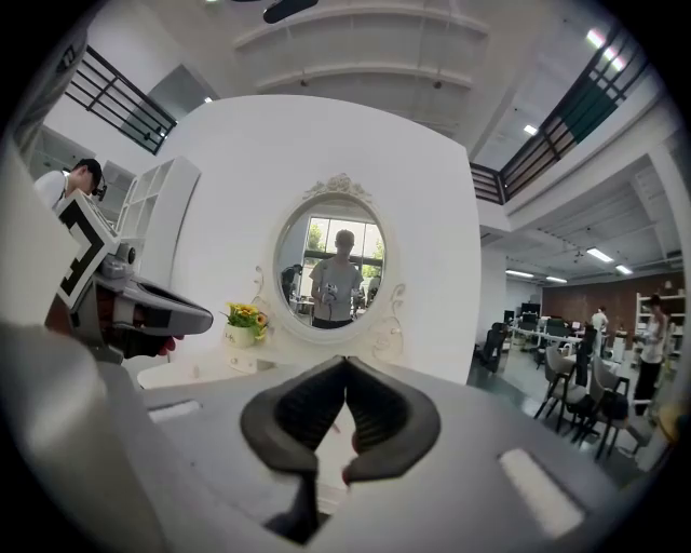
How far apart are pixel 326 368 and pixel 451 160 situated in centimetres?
108.6

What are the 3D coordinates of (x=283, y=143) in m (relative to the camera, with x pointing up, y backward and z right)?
(0.745, -0.711, -0.355)

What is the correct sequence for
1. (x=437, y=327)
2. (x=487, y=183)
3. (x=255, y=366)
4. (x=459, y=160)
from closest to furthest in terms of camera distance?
(x=255, y=366), (x=437, y=327), (x=459, y=160), (x=487, y=183)

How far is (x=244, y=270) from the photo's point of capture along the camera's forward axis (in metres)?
0.652

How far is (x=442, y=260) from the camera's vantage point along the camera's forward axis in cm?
62.7

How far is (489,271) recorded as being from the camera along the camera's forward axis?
10.656 feet

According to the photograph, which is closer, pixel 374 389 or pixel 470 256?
pixel 374 389

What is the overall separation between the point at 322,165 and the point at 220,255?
0.652 metres

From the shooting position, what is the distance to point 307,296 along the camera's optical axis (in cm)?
66.2

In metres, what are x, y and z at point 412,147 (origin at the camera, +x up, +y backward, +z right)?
(0.688, -0.687, 0.343)

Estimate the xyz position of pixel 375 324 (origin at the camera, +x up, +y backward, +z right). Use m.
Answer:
(-0.175, -0.593, 0.103)

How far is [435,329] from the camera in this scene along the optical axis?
0.597 meters

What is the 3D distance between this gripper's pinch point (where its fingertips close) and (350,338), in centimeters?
50.9

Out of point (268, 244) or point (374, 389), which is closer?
point (374, 389)

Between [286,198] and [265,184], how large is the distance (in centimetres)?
17.1

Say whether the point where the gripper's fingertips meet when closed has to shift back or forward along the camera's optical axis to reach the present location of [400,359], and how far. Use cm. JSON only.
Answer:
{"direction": "forward", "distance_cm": 46.5}

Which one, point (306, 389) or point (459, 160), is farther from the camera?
point (459, 160)

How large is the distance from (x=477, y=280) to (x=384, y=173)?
64.4 cm

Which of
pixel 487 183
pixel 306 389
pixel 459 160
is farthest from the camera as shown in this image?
pixel 487 183

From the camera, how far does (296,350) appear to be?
0.608m

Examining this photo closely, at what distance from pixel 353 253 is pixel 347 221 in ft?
0.473

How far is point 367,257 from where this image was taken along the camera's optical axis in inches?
25.83

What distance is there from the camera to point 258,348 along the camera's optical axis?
0.547 meters

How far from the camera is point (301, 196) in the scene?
2.167 feet

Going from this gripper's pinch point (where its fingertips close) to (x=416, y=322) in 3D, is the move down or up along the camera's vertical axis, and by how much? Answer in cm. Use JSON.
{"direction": "down", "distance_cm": 12.1}

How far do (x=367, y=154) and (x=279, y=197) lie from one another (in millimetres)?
468

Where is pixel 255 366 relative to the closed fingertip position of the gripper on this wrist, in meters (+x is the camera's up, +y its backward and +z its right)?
(-0.267, -0.393, -0.327)
